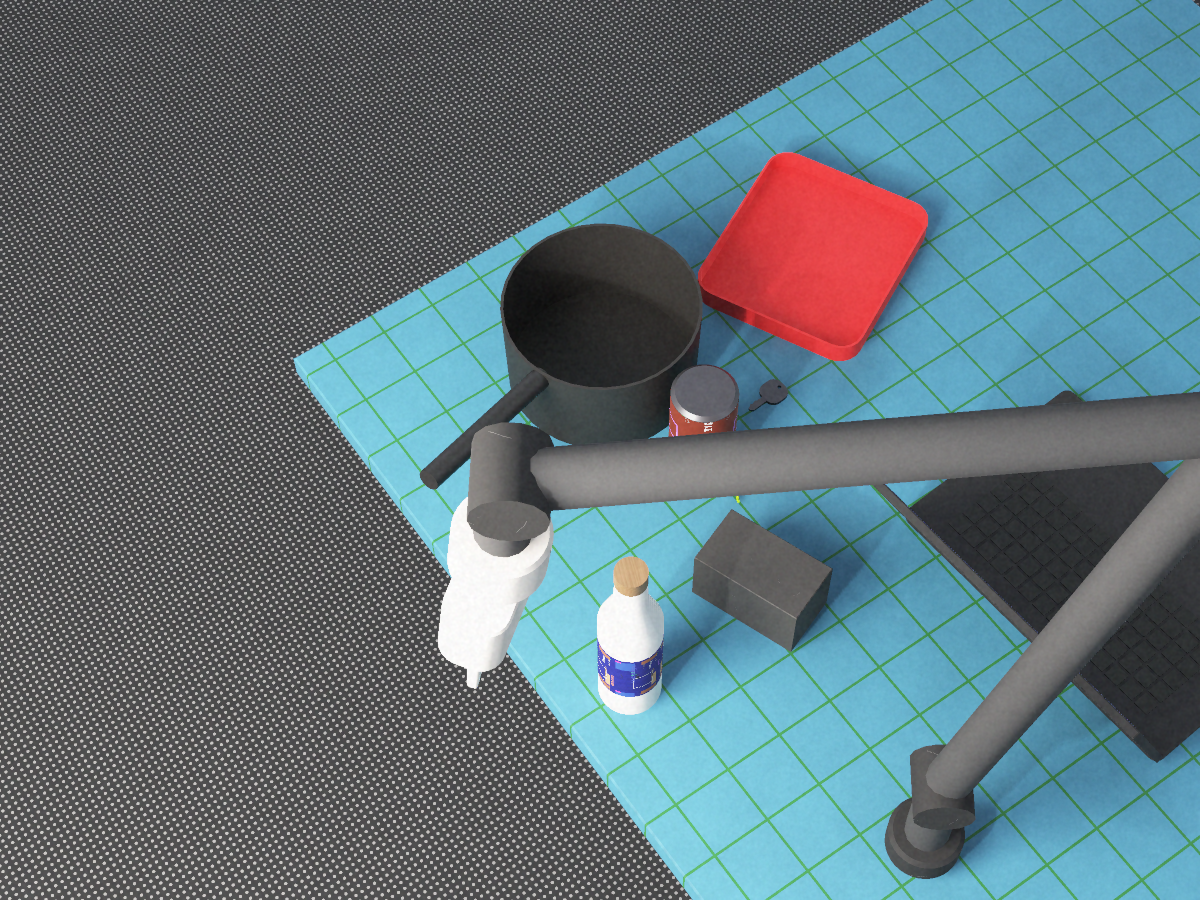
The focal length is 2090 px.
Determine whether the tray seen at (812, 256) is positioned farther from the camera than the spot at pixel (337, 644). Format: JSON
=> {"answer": false}
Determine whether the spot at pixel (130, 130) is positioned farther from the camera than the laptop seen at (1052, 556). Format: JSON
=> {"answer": true}
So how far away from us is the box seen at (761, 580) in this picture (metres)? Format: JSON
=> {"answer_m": 1.95}
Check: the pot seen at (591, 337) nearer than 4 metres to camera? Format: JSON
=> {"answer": true}
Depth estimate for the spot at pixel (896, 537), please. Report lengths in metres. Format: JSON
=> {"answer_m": 2.05}
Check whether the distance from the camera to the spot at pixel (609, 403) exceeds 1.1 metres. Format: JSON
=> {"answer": true}
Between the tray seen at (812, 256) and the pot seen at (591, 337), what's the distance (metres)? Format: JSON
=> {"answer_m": 0.26}
